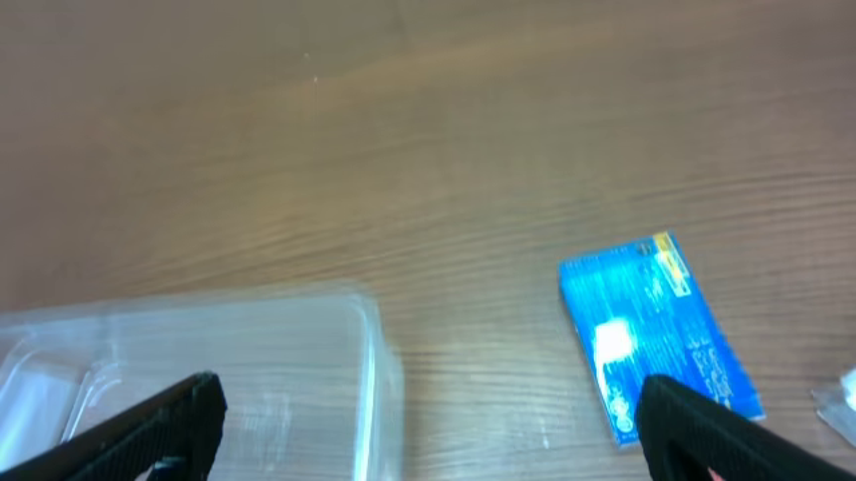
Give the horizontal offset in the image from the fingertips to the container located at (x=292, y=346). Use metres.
left: 0.113 metres

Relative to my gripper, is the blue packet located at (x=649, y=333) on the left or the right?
right

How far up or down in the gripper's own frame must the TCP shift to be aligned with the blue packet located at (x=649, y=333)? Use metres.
down: 0.099 metres

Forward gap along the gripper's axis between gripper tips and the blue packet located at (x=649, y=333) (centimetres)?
15.7 centimetres

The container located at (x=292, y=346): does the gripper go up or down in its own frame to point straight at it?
down

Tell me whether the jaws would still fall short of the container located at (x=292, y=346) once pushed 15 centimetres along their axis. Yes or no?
yes

